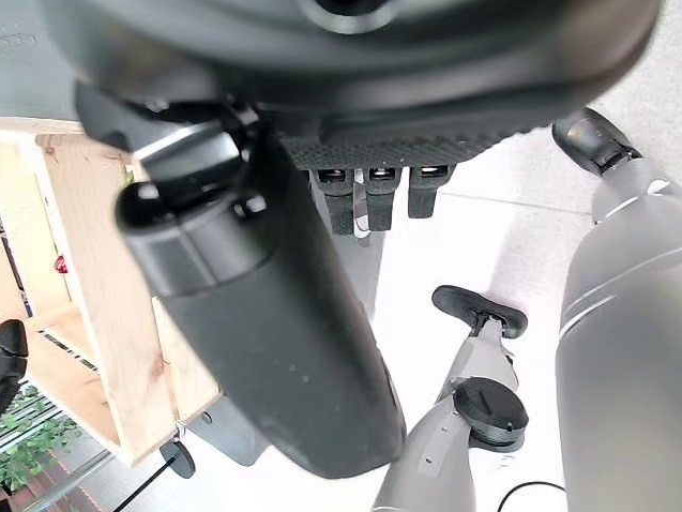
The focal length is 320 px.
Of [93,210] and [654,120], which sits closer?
[93,210]

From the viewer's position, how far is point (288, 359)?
2.94 inches

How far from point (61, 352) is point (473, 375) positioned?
0.726 metres

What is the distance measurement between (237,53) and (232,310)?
0.149 feet

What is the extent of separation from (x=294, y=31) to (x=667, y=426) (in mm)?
260

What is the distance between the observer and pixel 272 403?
81 millimetres

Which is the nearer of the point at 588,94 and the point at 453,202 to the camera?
the point at 588,94

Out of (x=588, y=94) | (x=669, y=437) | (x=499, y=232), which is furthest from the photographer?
(x=499, y=232)

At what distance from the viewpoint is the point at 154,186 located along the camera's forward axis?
63mm

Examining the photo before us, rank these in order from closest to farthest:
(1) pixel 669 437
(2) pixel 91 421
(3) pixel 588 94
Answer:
(3) pixel 588 94
(1) pixel 669 437
(2) pixel 91 421

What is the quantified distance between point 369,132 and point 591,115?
655mm

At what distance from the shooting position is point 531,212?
60.5cm

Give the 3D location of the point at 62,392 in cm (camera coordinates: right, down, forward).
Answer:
(-44.2, 21.7, 50.2)

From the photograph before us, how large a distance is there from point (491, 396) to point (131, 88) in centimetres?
49.7

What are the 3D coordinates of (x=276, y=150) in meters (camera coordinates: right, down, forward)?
(-0.013, -0.022, 0.066)

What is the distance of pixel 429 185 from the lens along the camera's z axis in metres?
0.130

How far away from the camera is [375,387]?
0.304ft

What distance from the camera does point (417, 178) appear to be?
126 millimetres

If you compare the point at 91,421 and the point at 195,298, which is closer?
the point at 195,298

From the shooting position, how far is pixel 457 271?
687 millimetres

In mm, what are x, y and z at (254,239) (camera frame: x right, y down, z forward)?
(-17, -3, 62)

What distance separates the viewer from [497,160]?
61.2cm

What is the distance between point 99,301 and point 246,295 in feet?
1.081
